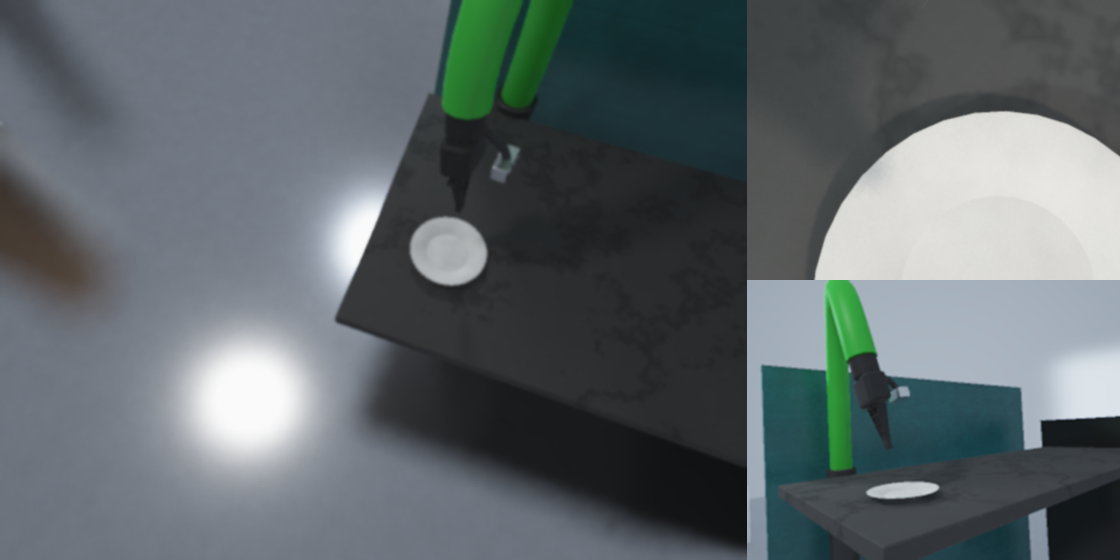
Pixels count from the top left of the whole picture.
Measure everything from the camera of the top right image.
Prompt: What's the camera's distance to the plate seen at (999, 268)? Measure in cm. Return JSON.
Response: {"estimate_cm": 19.5}

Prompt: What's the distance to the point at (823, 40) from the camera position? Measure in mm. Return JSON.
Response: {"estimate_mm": 200}

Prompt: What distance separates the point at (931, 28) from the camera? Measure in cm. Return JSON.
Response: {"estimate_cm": 20.9}

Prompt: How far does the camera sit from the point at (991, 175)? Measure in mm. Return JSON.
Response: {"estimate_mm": 195}

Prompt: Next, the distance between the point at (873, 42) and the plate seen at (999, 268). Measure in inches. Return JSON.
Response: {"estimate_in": 4.0}

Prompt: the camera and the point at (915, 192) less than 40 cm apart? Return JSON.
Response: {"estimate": true}

